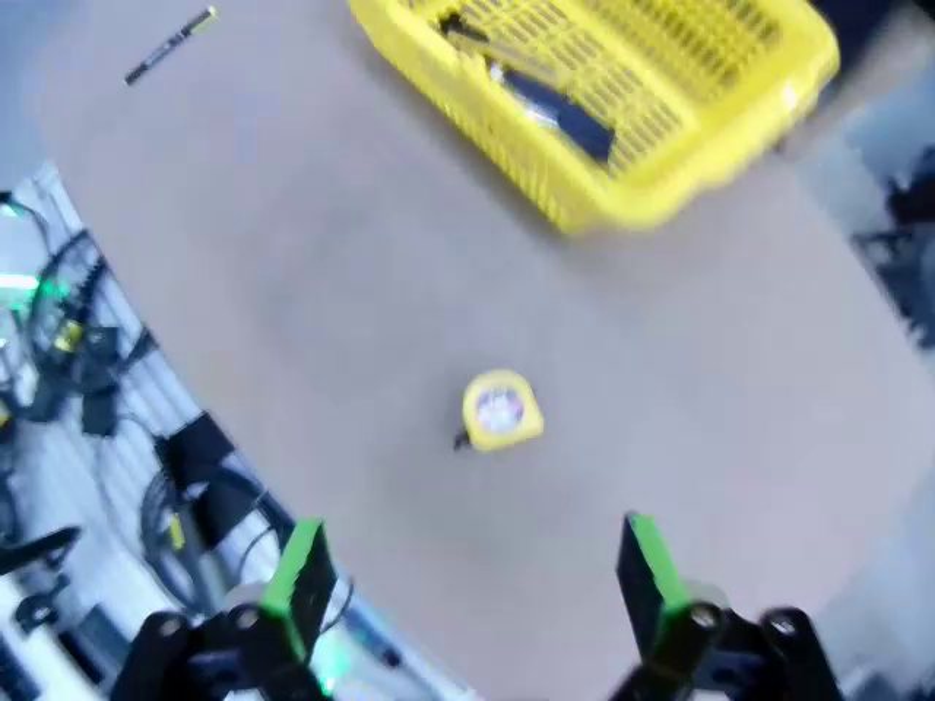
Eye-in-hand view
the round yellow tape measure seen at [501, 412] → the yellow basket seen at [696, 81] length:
14 inches
